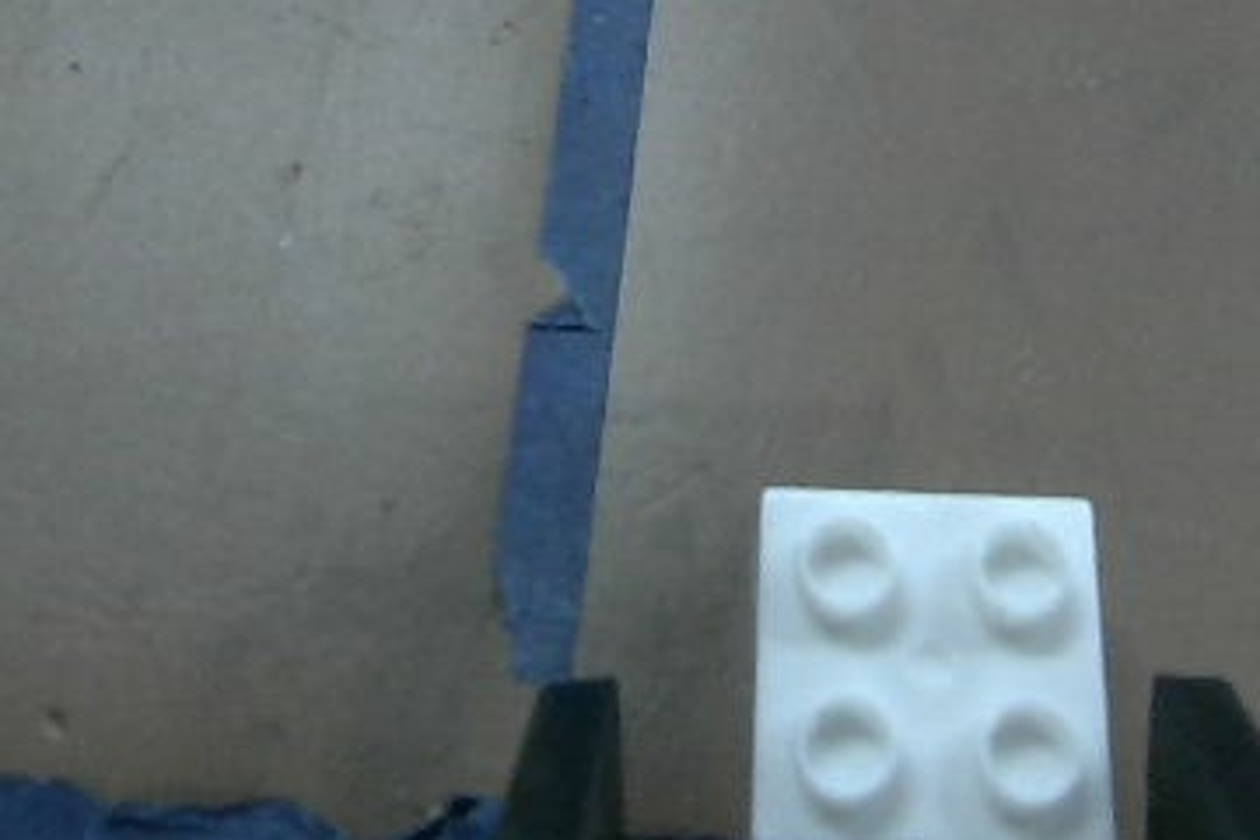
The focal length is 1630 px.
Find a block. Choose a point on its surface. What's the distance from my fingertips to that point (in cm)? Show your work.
Where the fingertips would meet: pixel (882, 771), depth ≈ 16.0 cm
Block: pixel (932, 638), depth ≈ 14.7 cm
Forward = object depth - fingertip depth = 14.7 - 16.0 = -1.3 cm
Right of the fingertips ≈ 0.4 cm
Down from the fingertips ≈ -1.7 cm
Straight-line distance = √(forward² + right² + down²) = √((-1.3)² + 0.4² + (-1.7)²) = 2.2 cm
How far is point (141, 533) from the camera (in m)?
0.172
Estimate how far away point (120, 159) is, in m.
0.192
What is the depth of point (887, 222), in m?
0.190
